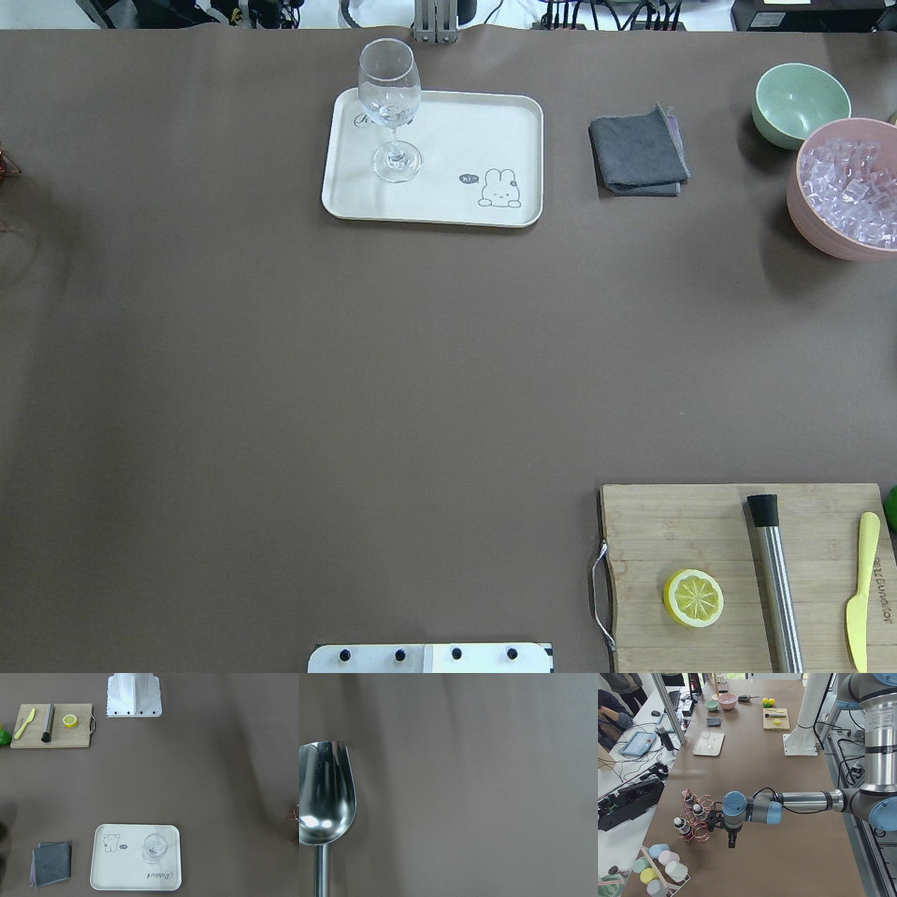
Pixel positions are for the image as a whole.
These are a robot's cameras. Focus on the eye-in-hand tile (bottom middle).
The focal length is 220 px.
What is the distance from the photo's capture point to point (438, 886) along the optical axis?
34.5cm

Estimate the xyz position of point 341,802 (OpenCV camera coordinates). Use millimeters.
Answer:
(-153, 26, 306)

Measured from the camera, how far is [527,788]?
35.0 cm

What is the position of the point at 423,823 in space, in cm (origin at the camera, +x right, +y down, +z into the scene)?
(-4.0, 6.3, 34.1)

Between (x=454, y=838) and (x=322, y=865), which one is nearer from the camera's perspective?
(x=322, y=865)

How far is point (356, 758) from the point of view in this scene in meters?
0.33

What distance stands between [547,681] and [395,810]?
1.052ft

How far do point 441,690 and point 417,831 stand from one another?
225mm

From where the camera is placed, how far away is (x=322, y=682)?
325 millimetres

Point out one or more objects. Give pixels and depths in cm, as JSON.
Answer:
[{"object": "scoop", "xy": [325, 794], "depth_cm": 30.5}]

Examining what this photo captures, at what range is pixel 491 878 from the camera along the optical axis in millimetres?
351

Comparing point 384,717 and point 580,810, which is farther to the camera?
point 580,810

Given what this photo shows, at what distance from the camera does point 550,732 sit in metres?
0.35

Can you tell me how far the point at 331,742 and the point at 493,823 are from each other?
277 millimetres

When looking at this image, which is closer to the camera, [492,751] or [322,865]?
[322,865]

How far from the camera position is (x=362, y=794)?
0.33 meters

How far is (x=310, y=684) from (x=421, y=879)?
344 mm

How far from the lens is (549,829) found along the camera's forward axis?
0.35 metres
